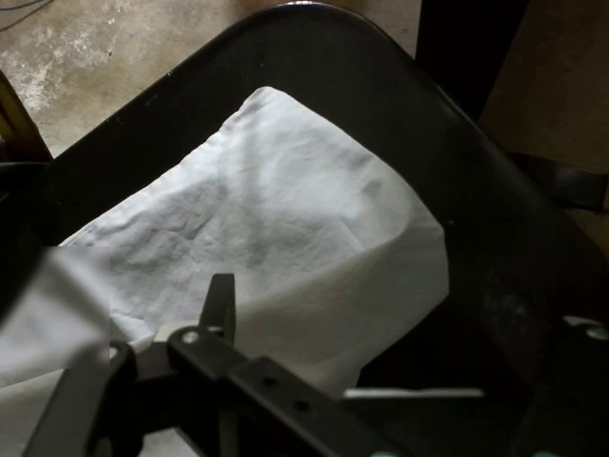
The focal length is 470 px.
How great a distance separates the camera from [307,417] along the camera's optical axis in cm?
8.0

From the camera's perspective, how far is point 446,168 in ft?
0.90

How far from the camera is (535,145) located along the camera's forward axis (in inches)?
40.66

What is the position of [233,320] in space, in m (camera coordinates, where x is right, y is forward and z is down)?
(-0.023, 0.149, 0.030)

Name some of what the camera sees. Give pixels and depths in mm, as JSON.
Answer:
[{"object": "seat", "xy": [412, 120], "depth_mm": 283}, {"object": "towel", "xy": [278, 171], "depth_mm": 266}]

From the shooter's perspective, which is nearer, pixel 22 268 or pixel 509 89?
pixel 22 268

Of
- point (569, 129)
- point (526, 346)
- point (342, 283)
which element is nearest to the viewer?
point (526, 346)

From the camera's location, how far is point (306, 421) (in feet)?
0.26

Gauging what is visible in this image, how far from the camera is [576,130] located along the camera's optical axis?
3.343 feet

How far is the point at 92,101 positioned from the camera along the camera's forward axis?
133.3 cm

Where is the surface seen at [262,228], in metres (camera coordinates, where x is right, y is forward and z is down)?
(-0.023, 0.258, 0.000)

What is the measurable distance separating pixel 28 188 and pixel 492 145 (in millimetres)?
313

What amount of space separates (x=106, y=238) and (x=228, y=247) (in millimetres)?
78

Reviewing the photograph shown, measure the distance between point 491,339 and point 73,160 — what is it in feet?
0.97

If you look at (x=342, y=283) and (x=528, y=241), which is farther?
(x=528, y=241)

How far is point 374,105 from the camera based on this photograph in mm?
291

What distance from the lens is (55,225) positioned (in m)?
0.32

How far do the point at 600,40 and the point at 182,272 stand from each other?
1.14 meters
